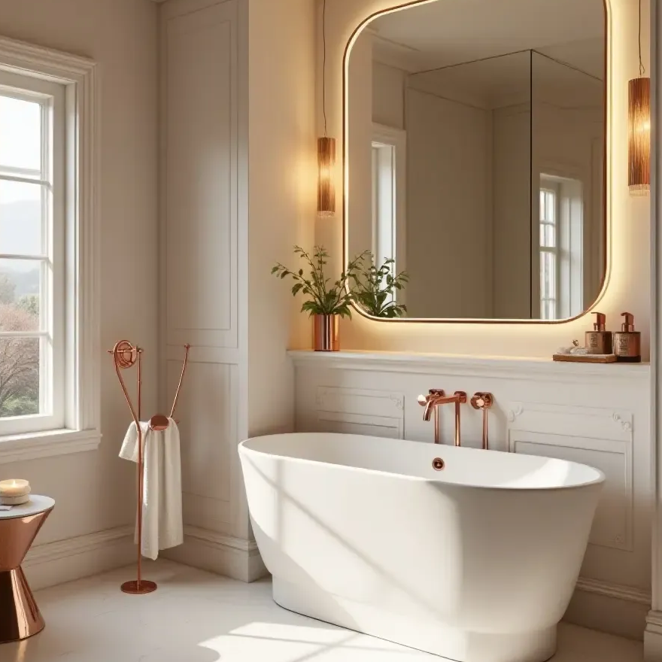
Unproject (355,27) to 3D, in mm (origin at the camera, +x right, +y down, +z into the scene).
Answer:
(116, -1445, 3905)

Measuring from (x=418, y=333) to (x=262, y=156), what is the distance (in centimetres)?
107

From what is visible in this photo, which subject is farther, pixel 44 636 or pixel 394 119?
pixel 394 119

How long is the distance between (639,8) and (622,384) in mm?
1404

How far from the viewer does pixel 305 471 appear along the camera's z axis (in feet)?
10.0

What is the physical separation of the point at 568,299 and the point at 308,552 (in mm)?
1423

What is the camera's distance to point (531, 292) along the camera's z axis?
3.42m

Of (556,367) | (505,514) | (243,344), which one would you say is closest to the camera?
(505,514)

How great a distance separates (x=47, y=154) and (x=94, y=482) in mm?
1489

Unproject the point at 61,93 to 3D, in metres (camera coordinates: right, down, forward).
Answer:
(-1.20, -1.06, 3.62)

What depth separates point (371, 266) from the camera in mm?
3917

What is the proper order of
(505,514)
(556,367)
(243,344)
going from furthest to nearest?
(243,344)
(556,367)
(505,514)

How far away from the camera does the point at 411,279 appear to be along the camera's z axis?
380 centimetres

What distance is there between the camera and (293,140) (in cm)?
388

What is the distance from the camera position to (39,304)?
3.58 meters

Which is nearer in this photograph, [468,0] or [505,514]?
[505,514]

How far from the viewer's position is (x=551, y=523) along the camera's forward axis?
2.59 meters

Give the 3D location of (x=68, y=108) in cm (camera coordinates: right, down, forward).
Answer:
(-117, -99, 363)

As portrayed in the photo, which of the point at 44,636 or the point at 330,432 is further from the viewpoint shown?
the point at 330,432

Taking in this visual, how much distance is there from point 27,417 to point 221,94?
168 cm

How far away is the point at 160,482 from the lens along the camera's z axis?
11.7 feet

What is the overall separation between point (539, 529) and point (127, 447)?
1.84m

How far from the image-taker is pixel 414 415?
354 cm
